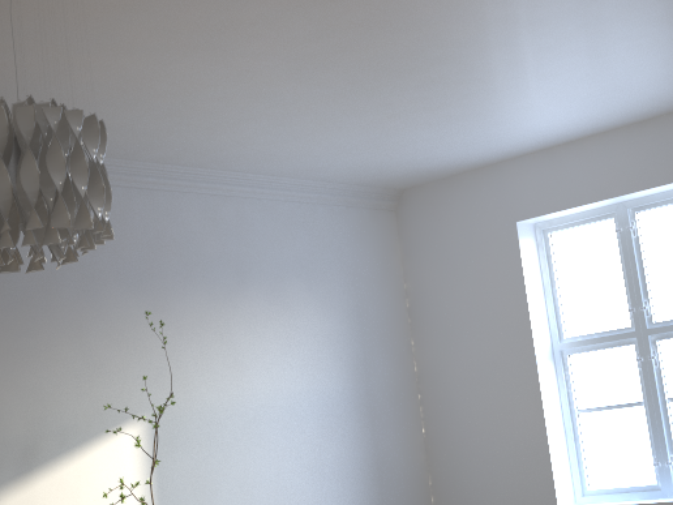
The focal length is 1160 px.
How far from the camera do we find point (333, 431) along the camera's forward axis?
6835 millimetres

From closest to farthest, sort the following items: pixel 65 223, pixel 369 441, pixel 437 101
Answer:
pixel 65 223, pixel 437 101, pixel 369 441

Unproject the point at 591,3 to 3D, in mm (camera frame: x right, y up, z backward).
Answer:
(981, 960, -4355)

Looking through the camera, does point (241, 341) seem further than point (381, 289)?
No

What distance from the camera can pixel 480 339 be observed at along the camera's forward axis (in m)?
7.14

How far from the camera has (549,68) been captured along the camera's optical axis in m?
5.17

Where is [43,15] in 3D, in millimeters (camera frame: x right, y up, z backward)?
(-971, 793, -3926)

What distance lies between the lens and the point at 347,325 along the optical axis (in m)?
7.09

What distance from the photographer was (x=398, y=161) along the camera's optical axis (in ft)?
22.0

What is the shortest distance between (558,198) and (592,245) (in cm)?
38

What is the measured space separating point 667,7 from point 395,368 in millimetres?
3460

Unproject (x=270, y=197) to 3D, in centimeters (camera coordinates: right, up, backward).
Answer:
(-38, 32, -680)

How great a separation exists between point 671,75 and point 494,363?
2.29m

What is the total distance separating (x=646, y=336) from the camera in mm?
6584

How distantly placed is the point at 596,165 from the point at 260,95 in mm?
2377

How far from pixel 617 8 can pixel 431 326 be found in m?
3.33

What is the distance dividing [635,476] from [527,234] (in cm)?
157

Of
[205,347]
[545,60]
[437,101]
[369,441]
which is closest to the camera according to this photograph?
[545,60]

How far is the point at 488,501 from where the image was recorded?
7065 mm

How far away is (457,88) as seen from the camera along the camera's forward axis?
532 centimetres

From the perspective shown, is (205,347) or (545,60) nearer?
(545,60)

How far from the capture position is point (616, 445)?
22.2 feet
